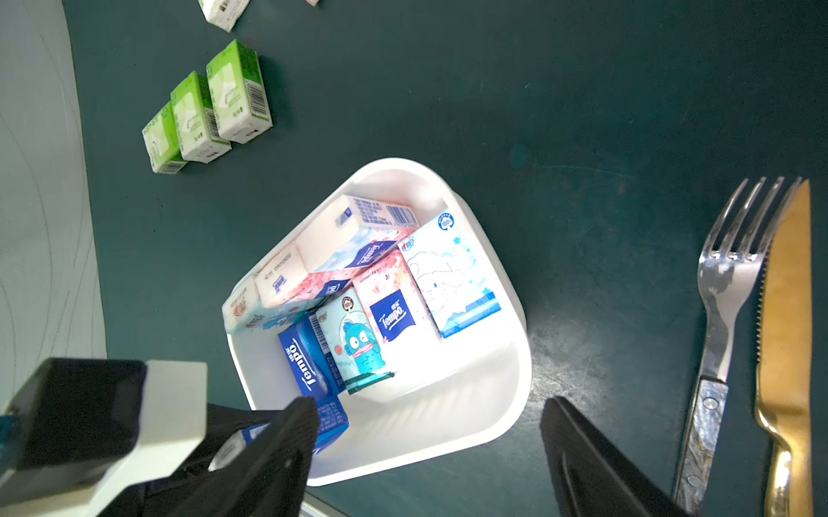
> Should a centred tool travel away from or towards the left side of the frame to grab the light green packet at pixel x=202, y=144?
towards
> If this photo were cropped to just its left half, would most of the light green packet at pixel x=202, y=144 survive the crop?
yes
